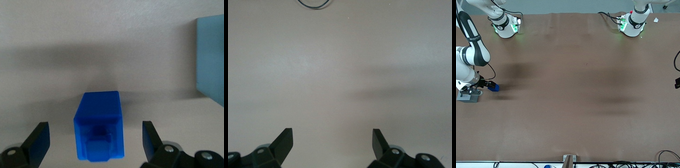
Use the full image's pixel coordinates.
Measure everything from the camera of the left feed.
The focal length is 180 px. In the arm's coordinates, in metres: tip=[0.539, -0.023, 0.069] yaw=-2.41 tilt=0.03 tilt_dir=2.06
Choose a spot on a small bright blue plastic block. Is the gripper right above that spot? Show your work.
Small bright blue plastic block: at (99, 125)
Spot straight below the gripper: (98, 116)
Error right in the picture: about 0.002 m
Error up in the picture: about -0.008 m
Picture right, in the arm's axes = (cos(yaw), sin(yaw)) = (cos(-2.41), sin(-2.41)) = (-0.744, -0.668)
Picture up, in the arm's axes = (-sin(yaw), cos(yaw)) = (0.668, -0.744)
Move = error right * picture right + error up * picture up = 0.002 * (-0.744, -0.668) + (-0.008) * (0.668, -0.744) = (-0.007, 0.005) m
Target = tip + move = (0.539, -0.023) + (-0.007, 0.005) = (0.532, -0.018) m
Distance to move = sqrt((-0.007)^2 + 0.005^2) = 0.009 m
Lined up (within 0.02 m)? 0.009 < 0.02, so yes
